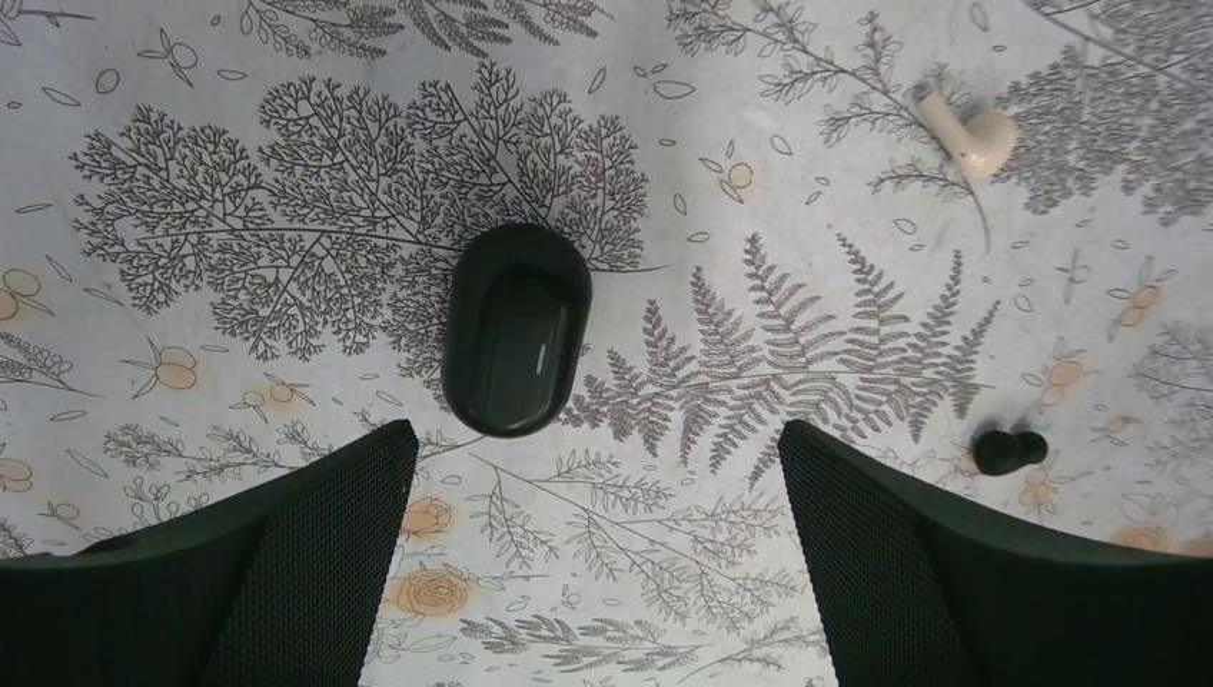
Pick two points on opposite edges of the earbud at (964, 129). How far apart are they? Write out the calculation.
True size ≈ 1.8 cm
Edge pixels: (943, 145), (991, 110)
Apparent size = √((991 - 943)² + (145 - 110)²) = 59 px
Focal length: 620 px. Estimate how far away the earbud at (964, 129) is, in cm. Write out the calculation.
Depth = focal length × true size / apparent size = 620 × 1.8 / 59 = 18.9 cm
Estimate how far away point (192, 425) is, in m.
0.196
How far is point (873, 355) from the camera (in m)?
0.217
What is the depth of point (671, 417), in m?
0.218
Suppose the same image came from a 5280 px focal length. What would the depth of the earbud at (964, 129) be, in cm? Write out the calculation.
Depth = focal length × true size / apparent size = 5280 × 1.8 / 59 = 161.1 cm
